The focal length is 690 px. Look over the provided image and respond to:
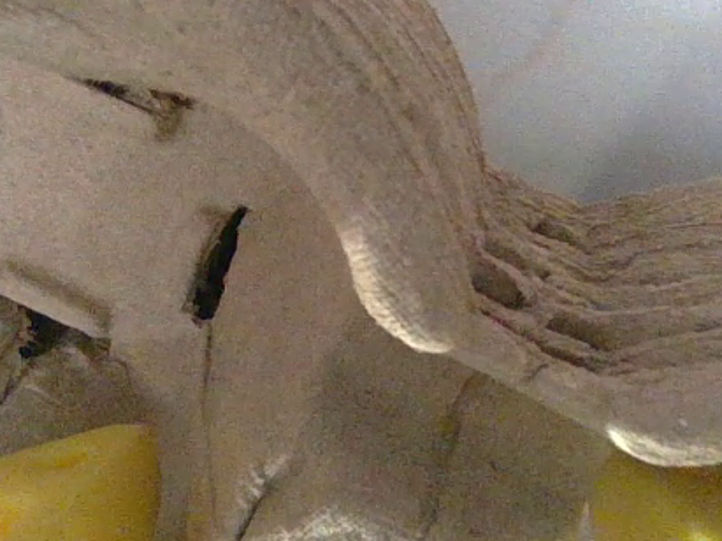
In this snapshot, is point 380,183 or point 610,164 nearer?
point 380,183

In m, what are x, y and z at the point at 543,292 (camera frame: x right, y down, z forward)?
(0.020, 0.002, 0.076)

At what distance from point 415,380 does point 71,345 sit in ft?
0.179

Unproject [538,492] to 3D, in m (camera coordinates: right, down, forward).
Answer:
(0.020, 0.025, 0.081)

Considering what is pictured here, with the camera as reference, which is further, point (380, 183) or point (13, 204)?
point (13, 204)

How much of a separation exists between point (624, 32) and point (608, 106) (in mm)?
13

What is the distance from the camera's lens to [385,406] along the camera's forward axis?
0.250ft

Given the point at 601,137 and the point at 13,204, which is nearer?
the point at 13,204

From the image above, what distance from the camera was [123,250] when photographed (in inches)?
3.64

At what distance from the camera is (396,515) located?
0.249 ft

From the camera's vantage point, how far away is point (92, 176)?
88mm

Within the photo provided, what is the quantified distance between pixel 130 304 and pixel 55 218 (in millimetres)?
15

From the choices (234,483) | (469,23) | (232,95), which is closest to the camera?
(232,95)

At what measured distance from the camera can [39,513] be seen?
0.070 metres

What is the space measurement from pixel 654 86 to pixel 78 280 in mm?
96

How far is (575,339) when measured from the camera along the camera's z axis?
7.4 cm

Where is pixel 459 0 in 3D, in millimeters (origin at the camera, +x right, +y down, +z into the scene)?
(16, -45, 112)

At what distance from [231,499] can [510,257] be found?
0.042 metres

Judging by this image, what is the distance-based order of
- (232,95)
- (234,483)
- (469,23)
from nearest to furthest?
(232,95) → (234,483) → (469,23)

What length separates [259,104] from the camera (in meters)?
0.057

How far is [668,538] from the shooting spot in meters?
0.074

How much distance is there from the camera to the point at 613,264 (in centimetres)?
8.3

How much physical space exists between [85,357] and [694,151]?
0.105 m
